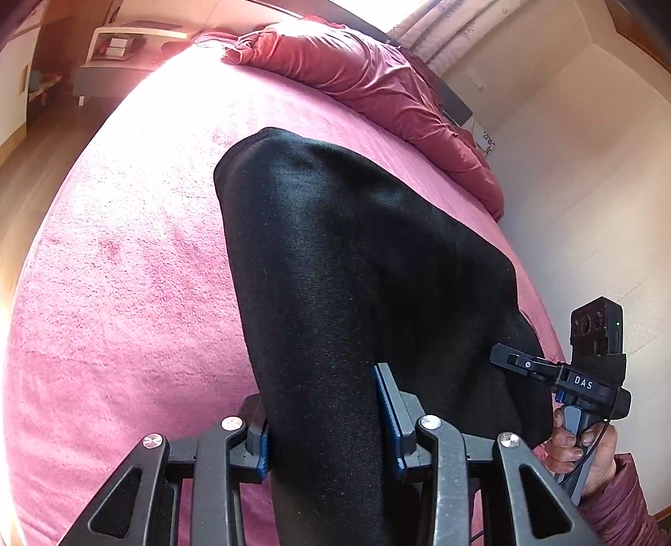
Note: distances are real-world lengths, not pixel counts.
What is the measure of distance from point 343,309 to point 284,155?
9.0 centimetres

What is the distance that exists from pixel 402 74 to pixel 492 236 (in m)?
0.77

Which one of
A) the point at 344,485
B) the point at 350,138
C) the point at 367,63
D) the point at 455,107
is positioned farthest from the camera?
the point at 455,107

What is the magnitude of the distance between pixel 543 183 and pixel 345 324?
240.6 cm

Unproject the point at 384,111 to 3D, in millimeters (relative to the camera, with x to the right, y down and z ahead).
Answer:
(180, -591, 860)

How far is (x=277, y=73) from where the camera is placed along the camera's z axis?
0.67 meters

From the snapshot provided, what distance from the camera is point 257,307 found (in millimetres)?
98

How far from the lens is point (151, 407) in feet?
0.43

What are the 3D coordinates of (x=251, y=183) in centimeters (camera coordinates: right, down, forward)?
(-4.0, -4.4, 12.4)

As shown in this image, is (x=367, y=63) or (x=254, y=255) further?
(x=367, y=63)

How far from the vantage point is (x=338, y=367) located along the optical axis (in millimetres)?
92

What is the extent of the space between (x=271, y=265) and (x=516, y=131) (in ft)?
9.10

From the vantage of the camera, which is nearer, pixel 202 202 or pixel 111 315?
pixel 111 315

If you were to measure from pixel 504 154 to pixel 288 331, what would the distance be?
2673mm

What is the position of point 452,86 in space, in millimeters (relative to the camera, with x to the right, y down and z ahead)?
(887, -1448, 1591)

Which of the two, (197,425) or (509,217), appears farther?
(509,217)

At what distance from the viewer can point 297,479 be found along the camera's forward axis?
2.75 inches

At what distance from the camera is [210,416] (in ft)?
0.50

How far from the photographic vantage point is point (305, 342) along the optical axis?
0.09 metres

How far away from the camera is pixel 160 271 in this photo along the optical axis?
0.19 metres

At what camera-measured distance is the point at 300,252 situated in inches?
4.36

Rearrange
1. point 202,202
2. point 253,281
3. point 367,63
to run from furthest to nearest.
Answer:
point 367,63
point 202,202
point 253,281

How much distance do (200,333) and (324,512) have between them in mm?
158
